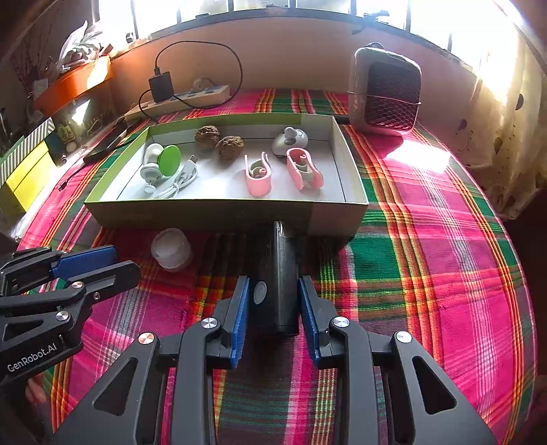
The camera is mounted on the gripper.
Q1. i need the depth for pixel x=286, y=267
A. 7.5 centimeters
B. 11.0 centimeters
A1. B

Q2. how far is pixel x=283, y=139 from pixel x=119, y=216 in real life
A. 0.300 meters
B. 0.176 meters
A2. B

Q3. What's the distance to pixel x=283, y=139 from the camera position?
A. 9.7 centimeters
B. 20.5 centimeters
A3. B

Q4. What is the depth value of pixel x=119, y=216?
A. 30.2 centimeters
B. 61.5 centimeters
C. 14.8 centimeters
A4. C

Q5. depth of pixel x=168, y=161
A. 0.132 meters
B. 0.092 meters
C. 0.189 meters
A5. C

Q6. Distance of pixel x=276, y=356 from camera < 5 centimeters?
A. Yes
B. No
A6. B

